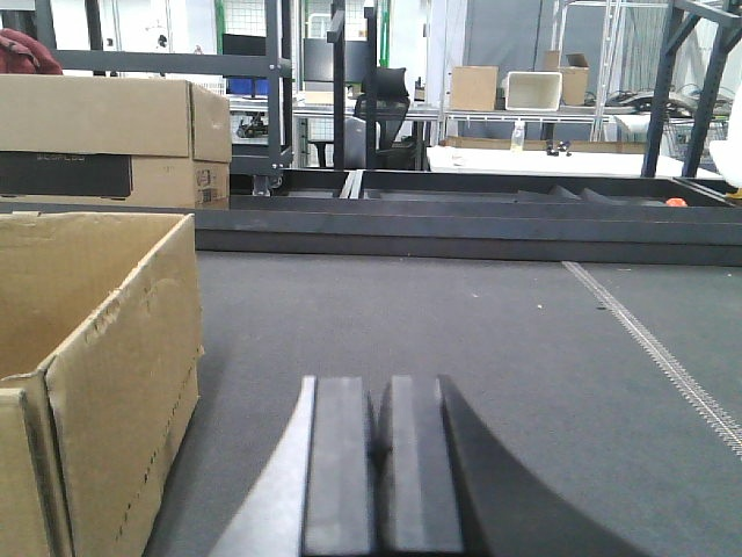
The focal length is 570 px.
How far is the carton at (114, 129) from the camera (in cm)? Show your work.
True size ≈ 21.5 cm
Edge pixels: (112, 203), (117, 78)
Size in the image = sqrt((117 - 112)^2 + (203 - 78)^2) = 125 px
Distance from the camera = focal length * true size / size in the image = 570 * 21.5 / 125 = 98.0 cm
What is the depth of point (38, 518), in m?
0.264
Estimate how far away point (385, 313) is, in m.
0.810
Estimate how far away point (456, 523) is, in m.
0.075
